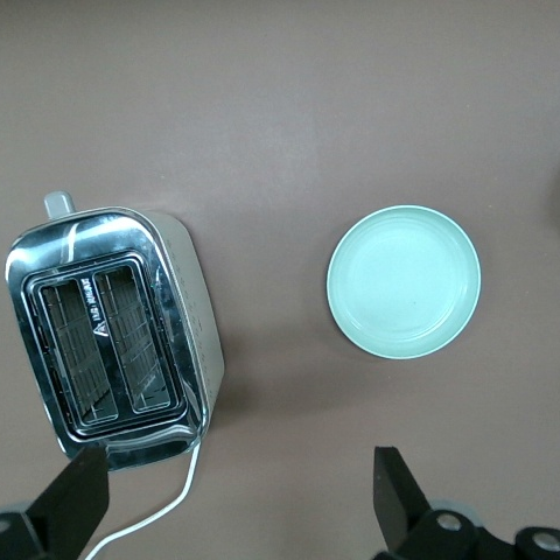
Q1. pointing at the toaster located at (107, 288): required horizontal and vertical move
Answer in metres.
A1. Left 0.143 m, up 0.036 m

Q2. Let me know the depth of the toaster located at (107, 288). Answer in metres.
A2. 0.422 m

